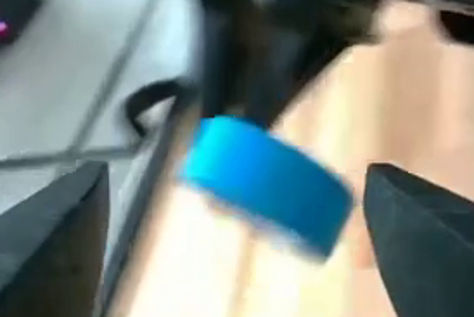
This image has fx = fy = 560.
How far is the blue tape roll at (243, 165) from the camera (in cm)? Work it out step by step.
True span ≈ 6.1 cm
Edge pixels: (196, 139), (343, 223)
Span in the image = sqrt((343 - 196)^2 + (223 - 139)^2) = 169 px
Depth = focal length * true span / span in the image = 560 * 6.1 / 169 = 20.2 cm
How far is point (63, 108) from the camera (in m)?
2.737
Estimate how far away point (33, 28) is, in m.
3.640
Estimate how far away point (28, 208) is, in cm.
8.3
